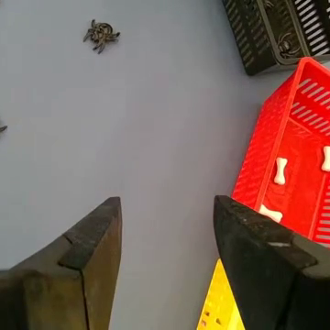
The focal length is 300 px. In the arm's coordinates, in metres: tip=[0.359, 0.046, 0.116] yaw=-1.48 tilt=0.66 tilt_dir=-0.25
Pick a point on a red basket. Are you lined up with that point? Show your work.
Red basket: pixel (323, 174)
Where the gripper would land if lowered straight down: (112, 227)
Offset right in the image: about 0.205 m
Offset up in the image: about 0.053 m
Image right, in the arm's axes = (cos(yaw), sin(yaw)) = (cos(-1.48), sin(-1.48)) = (0.091, -0.996)
Image up, in the arm's axes = (-sin(yaw), cos(yaw)) = (0.996, 0.091)
Move = offset right * image right + offset up * image up = 0.205 * (0.091, -0.996) + 0.053 * (0.996, 0.091) = (0.071, -0.199) m
Goal = tip + move = (0.359, 0.046) + (0.071, -0.199) = (0.430, -0.153) m
Distance to move = sqrt(0.071^2 + (-0.199)^2) = 0.211 m
Lined up (within 0.02 m)? 0.211 >= 0.02, so no
